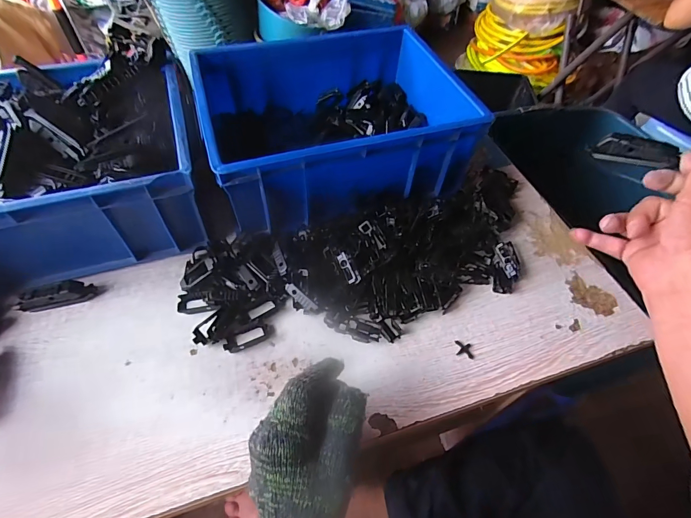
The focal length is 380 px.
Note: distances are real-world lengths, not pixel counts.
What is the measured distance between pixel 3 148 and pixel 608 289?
0.692 m

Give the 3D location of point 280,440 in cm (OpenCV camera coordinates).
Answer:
(-4.8, 13.4, 28.0)

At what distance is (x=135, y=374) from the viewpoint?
15.20 inches

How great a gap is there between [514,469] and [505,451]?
0.022m

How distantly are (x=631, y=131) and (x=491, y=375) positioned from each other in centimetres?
75.8

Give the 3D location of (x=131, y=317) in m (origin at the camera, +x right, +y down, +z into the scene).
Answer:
(-0.239, 0.065, 0.422)

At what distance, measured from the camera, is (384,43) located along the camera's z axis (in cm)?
59.9

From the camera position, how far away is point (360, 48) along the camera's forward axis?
1.935ft

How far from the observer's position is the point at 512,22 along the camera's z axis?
1739 mm

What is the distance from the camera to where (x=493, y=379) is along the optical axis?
40.1cm

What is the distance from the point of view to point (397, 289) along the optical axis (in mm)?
430

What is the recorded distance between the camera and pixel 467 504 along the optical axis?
1.592 feet

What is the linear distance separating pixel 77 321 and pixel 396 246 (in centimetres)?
36.7

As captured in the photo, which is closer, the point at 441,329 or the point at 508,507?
the point at 441,329

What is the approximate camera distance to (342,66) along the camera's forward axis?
23.62 inches

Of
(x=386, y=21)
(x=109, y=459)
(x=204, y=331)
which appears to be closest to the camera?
(x=109, y=459)

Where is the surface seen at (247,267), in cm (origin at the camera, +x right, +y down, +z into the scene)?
(-11.4, 1.0, 44.1)

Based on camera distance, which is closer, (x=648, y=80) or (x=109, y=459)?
(x=109, y=459)

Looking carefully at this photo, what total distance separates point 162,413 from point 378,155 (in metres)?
0.356

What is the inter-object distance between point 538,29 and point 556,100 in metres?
0.360

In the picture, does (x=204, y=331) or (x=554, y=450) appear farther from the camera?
(x=554, y=450)

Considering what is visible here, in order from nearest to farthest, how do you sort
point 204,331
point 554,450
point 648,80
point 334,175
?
1. point 204,331
2. point 334,175
3. point 554,450
4. point 648,80

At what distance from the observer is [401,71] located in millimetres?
632
